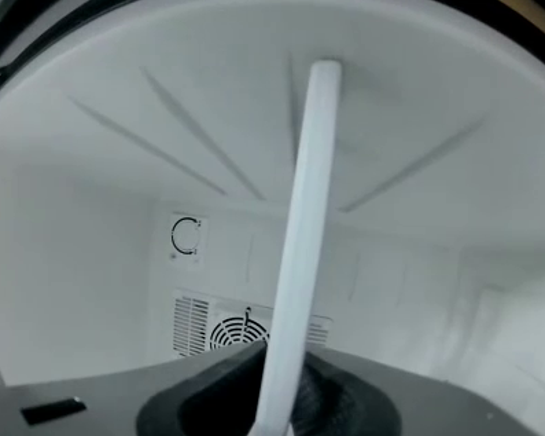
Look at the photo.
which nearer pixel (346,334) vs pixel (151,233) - pixel (346,334)
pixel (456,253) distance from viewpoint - 21 cm
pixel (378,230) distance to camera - 21 cm
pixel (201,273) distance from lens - 24 cm
